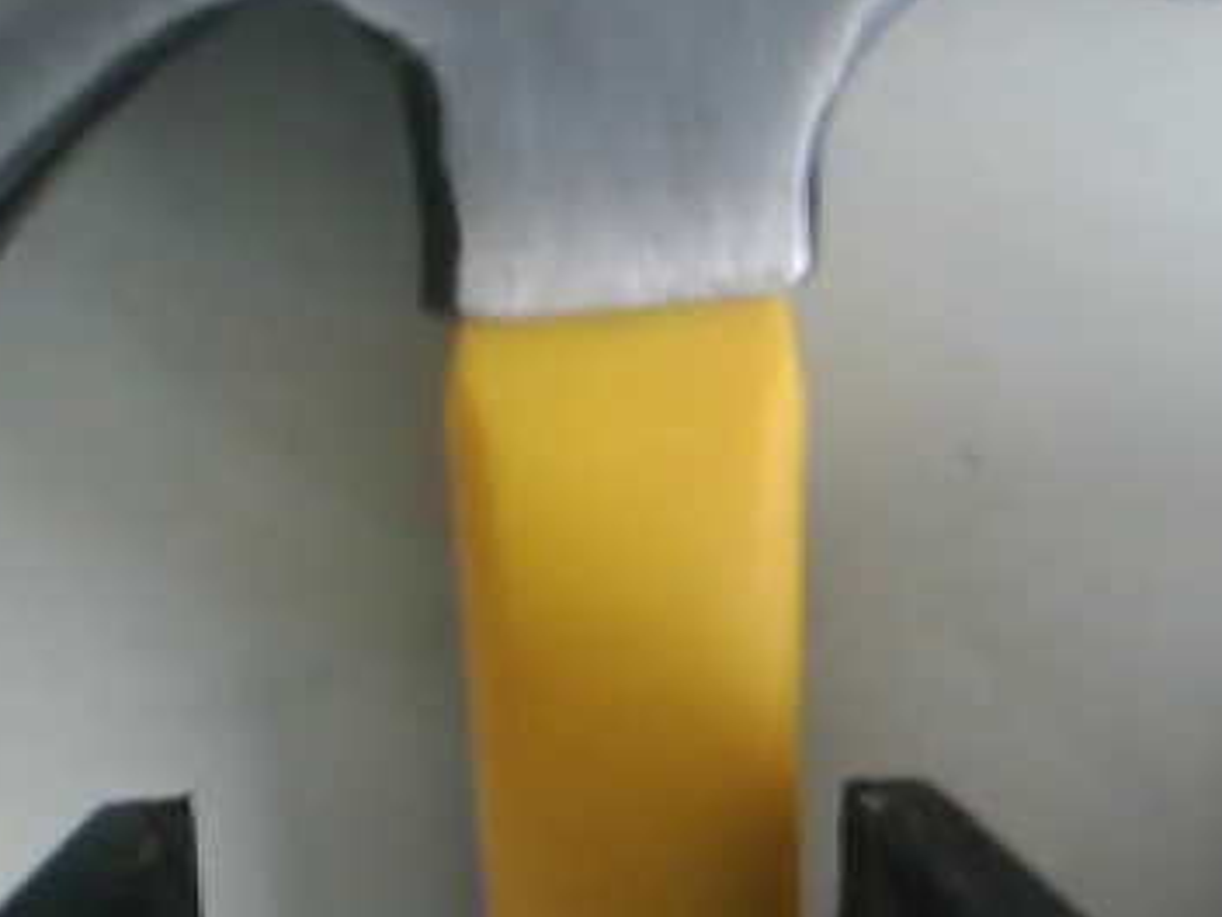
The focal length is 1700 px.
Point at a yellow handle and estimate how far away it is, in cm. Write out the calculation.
Location: (626, 449)
Opposite edges: (485, 843), (798, 836)
Size in the image = √((798 − 485)² + (843 − 836)²) = 313 px
Actual size ≈ 2.2 cm
Depth = focal length × actual size / size in the image = 1700 × 2.2 / 313 = 11.9 cm
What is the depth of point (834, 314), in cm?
13.5
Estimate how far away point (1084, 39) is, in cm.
13.0
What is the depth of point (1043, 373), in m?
0.136
